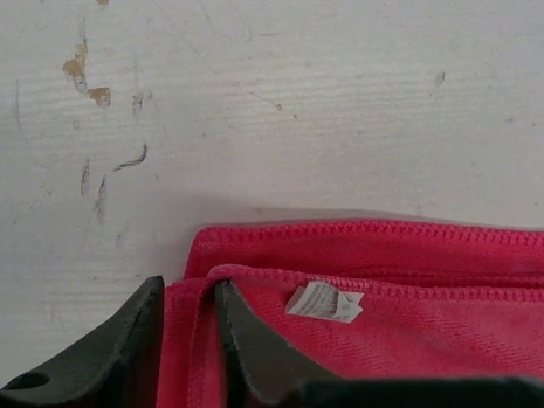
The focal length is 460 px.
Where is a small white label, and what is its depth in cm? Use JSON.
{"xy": [318, 299], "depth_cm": 17.7}
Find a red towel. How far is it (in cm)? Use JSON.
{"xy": [461, 299], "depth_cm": 18.5}
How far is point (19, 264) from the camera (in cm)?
18.7
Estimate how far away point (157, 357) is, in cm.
8.5
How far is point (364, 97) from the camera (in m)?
0.182
